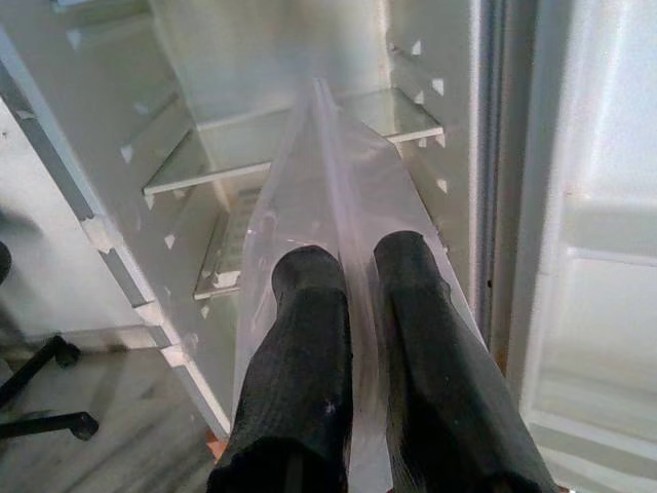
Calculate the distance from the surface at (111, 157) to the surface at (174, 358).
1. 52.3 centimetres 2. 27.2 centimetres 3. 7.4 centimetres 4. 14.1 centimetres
2. 27.2 centimetres

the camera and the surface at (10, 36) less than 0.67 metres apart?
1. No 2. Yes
2. Yes

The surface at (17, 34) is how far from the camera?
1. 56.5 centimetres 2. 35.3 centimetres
2. 35.3 centimetres

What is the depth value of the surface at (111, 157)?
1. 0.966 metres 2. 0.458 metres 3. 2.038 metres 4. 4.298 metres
2. 0.458 metres

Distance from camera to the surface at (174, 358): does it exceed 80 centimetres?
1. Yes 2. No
2. No

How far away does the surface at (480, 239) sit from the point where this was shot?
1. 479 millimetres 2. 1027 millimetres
1. 479 millimetres

